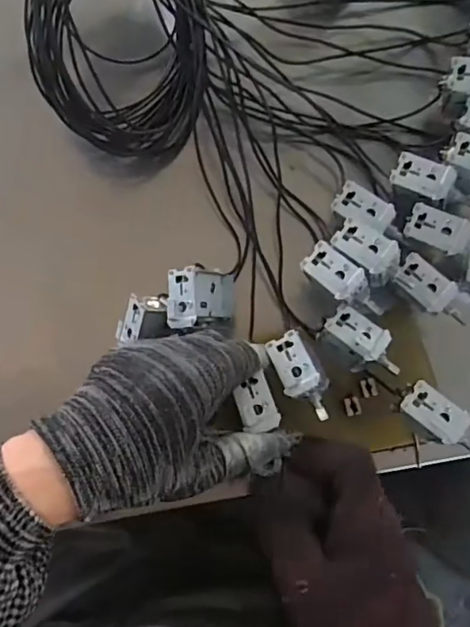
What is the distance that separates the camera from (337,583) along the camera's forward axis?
0.303 meters

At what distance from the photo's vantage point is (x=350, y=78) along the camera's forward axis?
0.448m

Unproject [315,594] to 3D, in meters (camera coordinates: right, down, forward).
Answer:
(0.045, 0.158, 0.304)

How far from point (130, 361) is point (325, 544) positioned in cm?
15.3

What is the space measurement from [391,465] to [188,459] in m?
0.182

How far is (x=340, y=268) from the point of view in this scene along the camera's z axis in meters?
0.341

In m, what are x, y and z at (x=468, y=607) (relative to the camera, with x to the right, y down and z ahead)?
(0.182, 0.230, 0.423)

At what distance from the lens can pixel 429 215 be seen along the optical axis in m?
0.357

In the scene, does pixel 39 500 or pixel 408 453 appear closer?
pixel 39 500

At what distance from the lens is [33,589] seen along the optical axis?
283mm

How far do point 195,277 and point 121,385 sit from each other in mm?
91

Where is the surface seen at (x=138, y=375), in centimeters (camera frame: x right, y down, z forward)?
(-5.2, 3.3, 29.2)

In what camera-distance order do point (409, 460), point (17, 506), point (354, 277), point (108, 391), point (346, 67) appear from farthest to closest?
point (346, 67) > point (409, 460) > point (354, 277) > point (108, 391) > point (17, 506)

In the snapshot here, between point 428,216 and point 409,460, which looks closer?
point 428,216

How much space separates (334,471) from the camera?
0.323 meters

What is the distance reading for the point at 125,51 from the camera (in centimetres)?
48.4

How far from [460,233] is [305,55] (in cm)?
19.7

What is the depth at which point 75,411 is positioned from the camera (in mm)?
289

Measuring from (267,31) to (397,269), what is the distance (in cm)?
22.8

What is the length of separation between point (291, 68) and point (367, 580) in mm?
373

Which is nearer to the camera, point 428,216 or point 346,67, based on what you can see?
point 428,216

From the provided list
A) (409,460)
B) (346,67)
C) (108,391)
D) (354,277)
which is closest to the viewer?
(108,391)

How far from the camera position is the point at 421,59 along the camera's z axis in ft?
1.456
